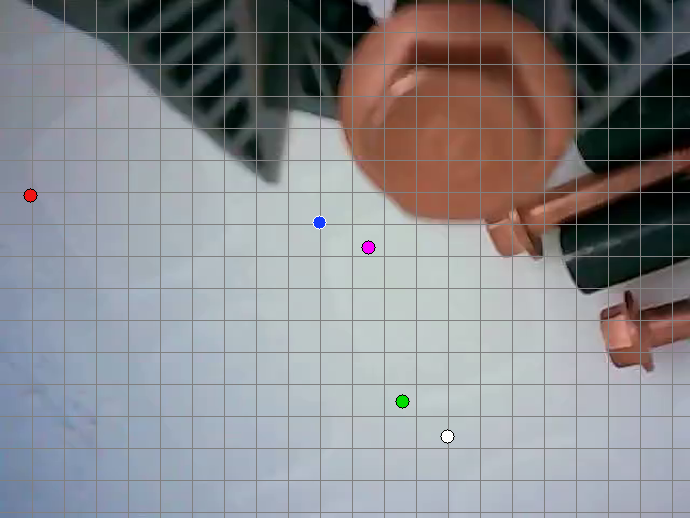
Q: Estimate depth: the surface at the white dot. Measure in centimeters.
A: 26.1 cm
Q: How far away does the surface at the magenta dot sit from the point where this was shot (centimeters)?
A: 28.2 cm
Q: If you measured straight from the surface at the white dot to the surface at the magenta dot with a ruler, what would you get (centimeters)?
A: 11.2 cm
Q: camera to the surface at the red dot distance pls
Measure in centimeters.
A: 25.2 cm
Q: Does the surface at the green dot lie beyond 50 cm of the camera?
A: nope
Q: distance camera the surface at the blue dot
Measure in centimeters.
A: 28.1 cm
